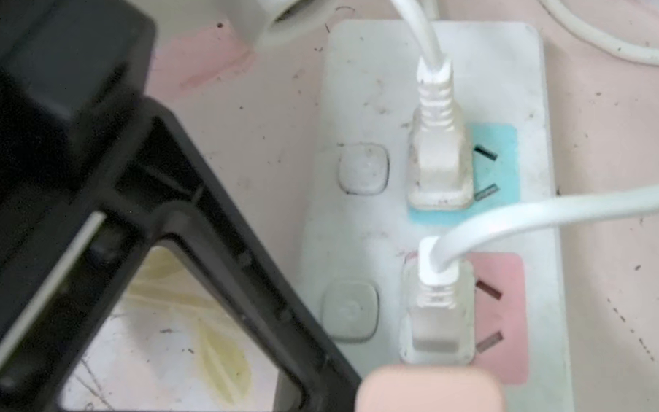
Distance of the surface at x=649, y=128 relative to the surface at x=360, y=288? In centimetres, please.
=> 12.6 cm.
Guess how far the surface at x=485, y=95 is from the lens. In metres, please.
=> 0.178 m.
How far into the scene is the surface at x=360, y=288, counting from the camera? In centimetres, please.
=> 15.9 cm.
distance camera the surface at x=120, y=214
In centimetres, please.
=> 9.6 cm.
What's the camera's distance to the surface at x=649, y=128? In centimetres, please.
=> 17.2 cm.
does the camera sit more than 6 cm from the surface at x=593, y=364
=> Yes.
